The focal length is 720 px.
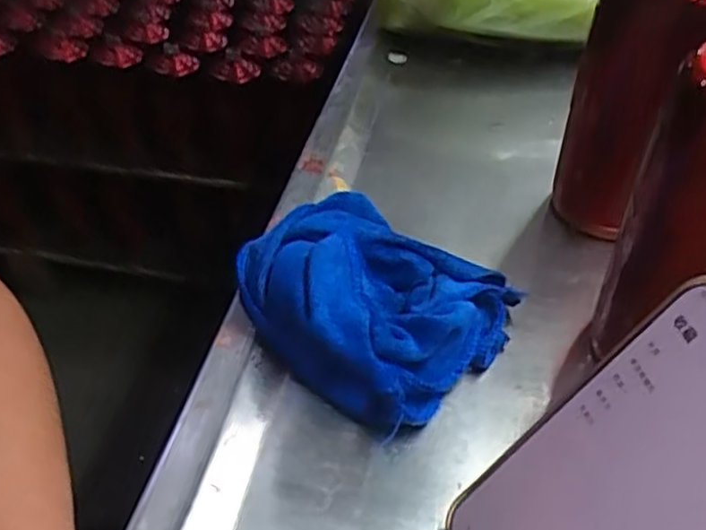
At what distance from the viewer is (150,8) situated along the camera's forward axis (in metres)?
1.11

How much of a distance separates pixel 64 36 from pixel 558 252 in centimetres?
86.6

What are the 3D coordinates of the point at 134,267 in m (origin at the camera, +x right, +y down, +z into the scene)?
(-0.379, 0.005, 1.245)

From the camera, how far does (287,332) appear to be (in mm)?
371

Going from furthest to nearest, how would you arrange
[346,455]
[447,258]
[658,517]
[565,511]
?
[447,258] > [346,455] > [565,511] > [658,517]

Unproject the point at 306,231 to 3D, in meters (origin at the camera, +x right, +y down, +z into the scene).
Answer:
(-0.025, -0.018, 0.395)

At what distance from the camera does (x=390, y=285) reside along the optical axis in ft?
1.33

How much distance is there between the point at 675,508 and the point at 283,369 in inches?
8.16

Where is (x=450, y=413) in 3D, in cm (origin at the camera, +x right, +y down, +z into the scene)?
(5.0, 7.6, 36.9)

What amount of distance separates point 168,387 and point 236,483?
1.02 m

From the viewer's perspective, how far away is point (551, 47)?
629 mm

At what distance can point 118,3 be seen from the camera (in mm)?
1146

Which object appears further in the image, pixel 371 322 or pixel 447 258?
pixel 447 258

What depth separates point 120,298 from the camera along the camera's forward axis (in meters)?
1.27

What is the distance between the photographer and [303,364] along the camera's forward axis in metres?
0.37

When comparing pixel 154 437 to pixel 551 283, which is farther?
pixel 154 437

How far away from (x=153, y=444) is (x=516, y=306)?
3.446ft

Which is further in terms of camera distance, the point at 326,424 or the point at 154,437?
the point at 154,437

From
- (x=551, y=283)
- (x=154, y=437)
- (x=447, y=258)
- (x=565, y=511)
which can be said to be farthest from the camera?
(x=154, y=437)

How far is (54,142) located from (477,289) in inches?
35.93

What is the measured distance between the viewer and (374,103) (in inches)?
26.75

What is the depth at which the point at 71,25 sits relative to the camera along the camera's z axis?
3.479 feet

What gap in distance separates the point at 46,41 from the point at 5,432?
0.89 meters
